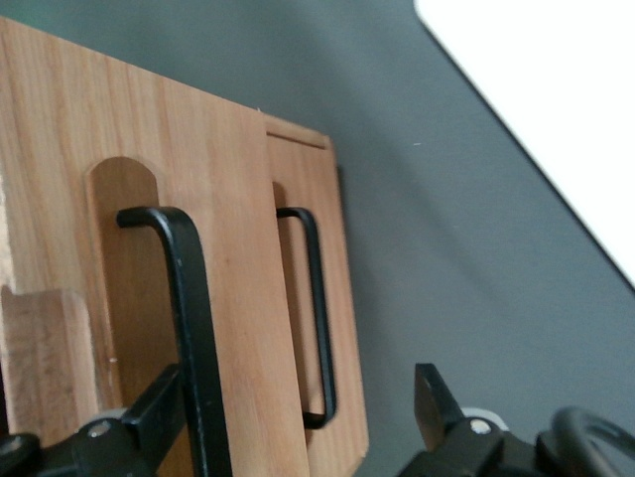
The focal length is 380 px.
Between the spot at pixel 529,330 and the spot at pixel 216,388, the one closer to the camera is the spot at pixel 216,388.
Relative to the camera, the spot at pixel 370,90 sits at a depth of 0.388m.
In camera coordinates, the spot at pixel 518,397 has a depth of 0.344m.
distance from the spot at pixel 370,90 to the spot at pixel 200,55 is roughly 0.247m
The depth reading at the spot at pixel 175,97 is 0.208m.
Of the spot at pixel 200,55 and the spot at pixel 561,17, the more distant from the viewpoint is the spot at pixel 200,55.
